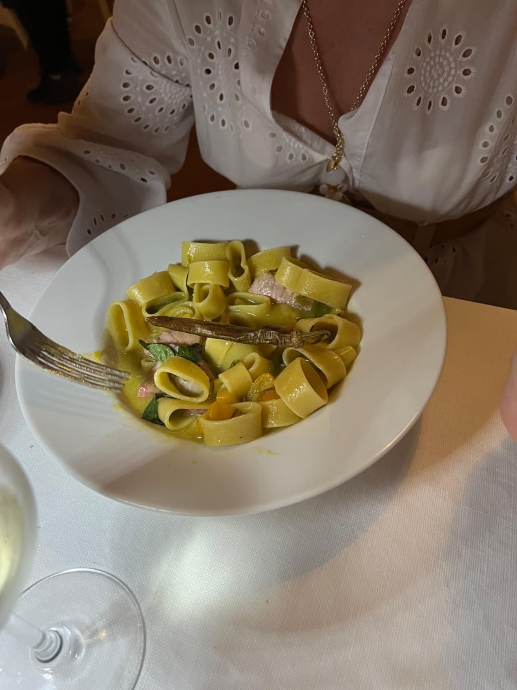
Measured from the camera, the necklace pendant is 539 millimetres away.
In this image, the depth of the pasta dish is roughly 472 millimetres.
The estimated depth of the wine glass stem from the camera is 367 millimetres.
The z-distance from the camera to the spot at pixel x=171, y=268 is 507 millimetres.
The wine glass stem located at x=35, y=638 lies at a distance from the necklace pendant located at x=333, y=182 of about 350 millimetres.
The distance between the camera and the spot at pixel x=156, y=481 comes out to 389 millimetres.
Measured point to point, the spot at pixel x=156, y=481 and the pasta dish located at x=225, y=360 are 108 millimetres apart.
